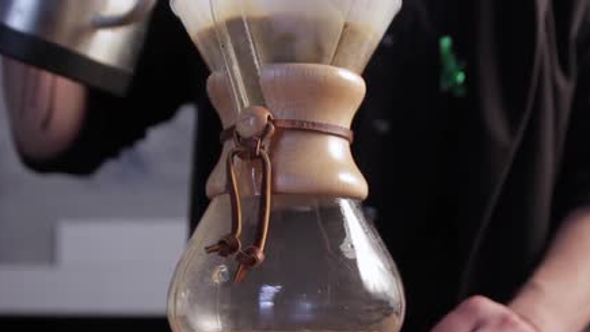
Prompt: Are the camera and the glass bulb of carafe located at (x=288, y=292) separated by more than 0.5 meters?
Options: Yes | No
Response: Yes

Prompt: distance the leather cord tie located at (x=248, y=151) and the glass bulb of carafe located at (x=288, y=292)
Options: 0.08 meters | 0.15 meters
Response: 0.08 meters

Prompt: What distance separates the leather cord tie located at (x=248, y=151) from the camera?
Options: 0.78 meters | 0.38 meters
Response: 0.78 meters

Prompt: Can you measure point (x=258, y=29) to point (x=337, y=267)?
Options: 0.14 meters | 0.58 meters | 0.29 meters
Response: 0.14 meters

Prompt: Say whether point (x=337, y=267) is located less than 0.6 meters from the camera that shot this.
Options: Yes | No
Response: No

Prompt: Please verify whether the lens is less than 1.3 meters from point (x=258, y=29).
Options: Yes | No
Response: Yes

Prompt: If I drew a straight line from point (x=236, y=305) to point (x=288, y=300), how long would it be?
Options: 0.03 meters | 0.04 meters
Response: 0.03 meters

